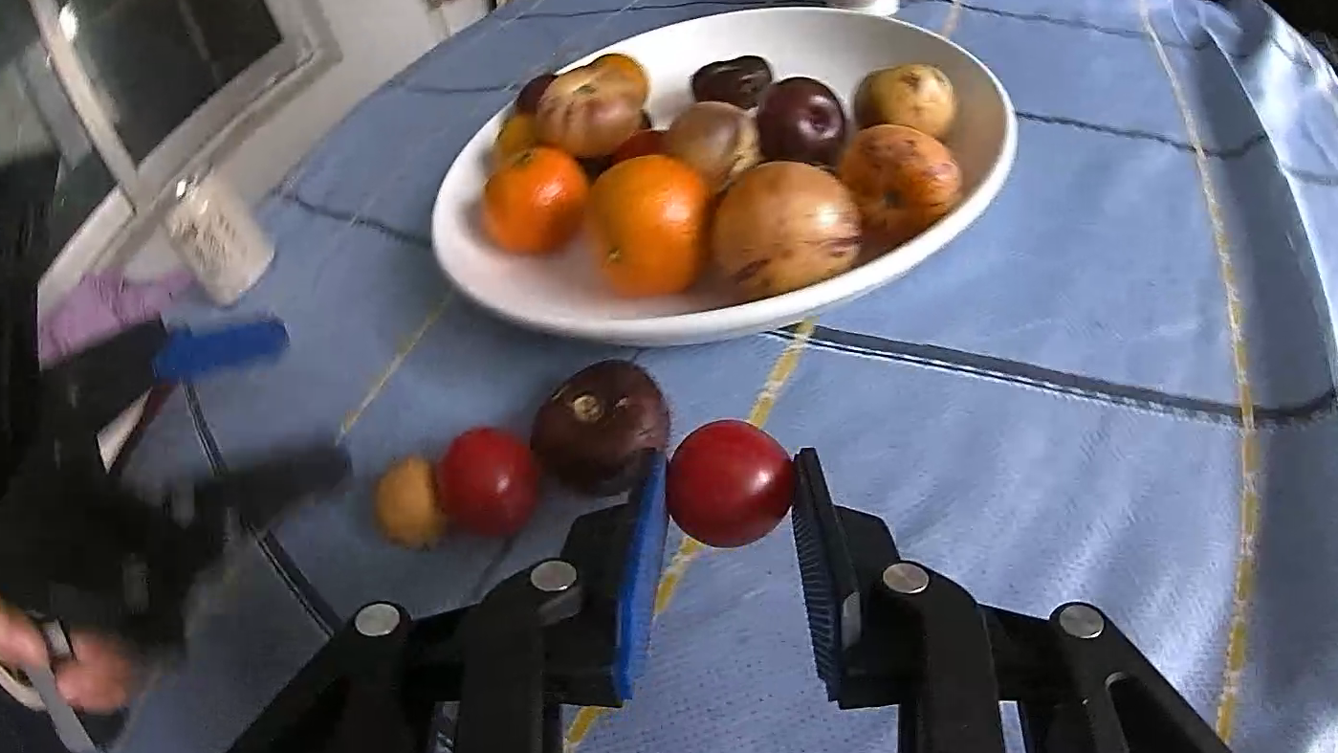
* **required jaw opening for the red tomato near (730,475) (cm):** 2.6
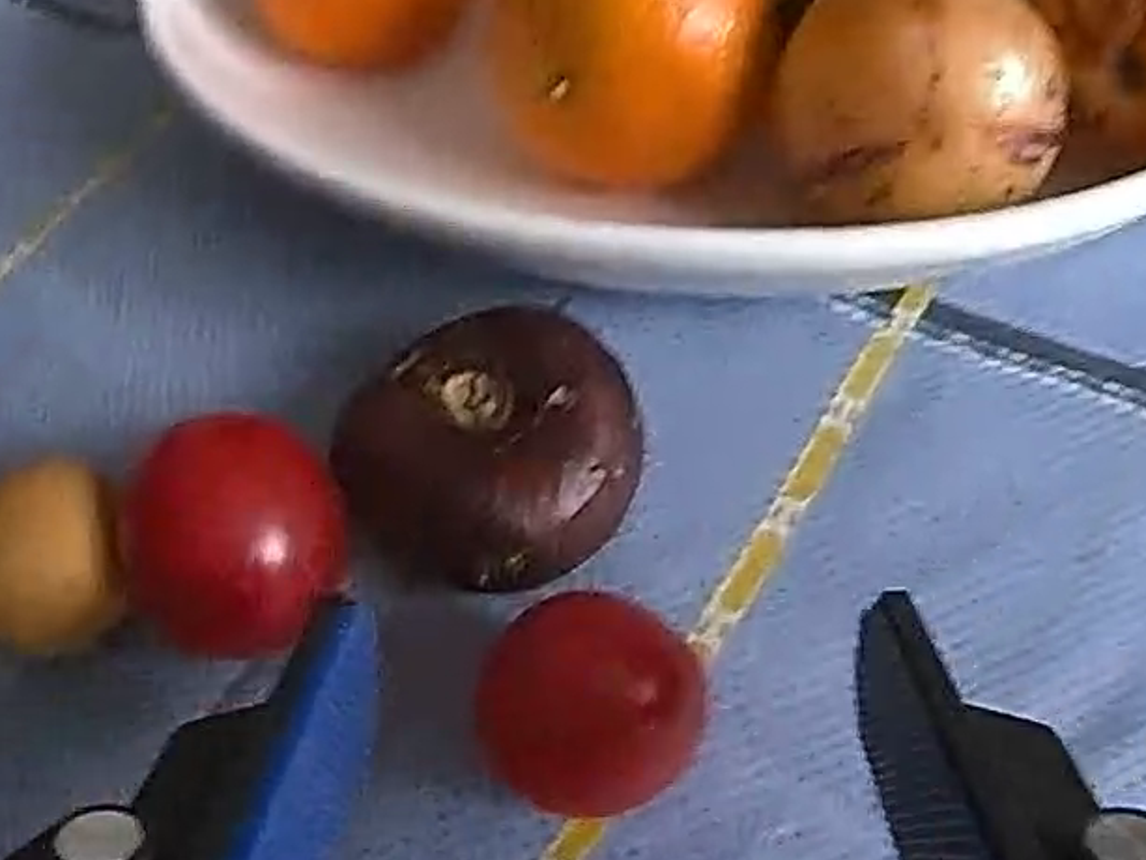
* **required jaw opening for the dark purple fruit near (494,451) (cm):** 4.1
